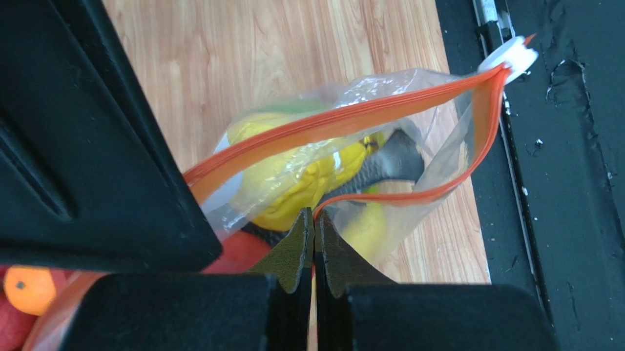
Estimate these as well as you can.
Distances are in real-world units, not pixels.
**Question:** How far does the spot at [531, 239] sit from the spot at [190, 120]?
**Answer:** 361 mm

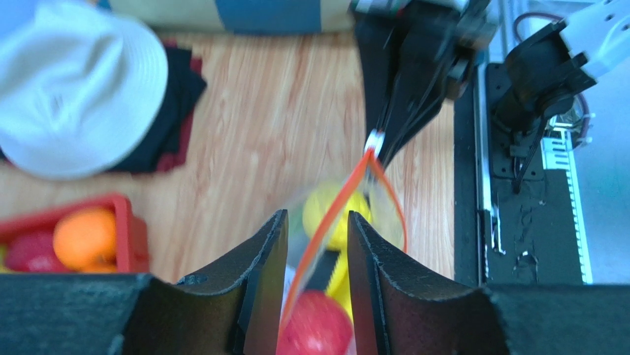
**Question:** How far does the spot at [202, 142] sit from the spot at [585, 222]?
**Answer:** 556 mm

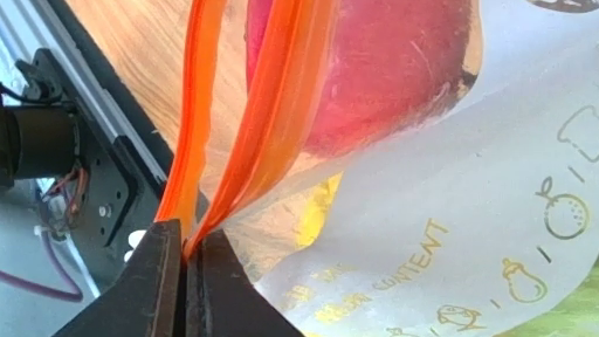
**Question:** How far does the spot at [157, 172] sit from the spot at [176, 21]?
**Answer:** 116 mm

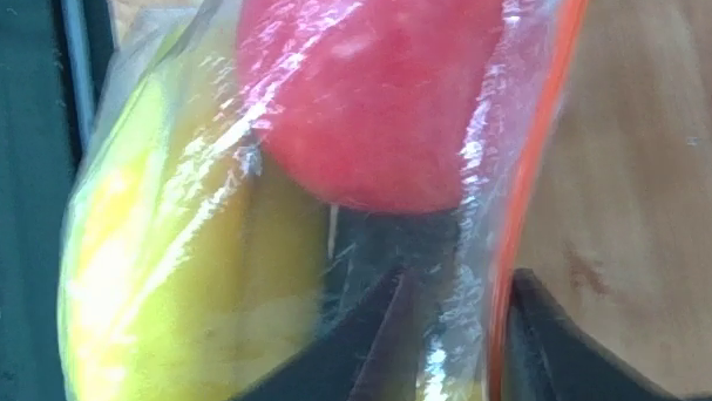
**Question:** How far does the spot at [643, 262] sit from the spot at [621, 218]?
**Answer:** 17 mm

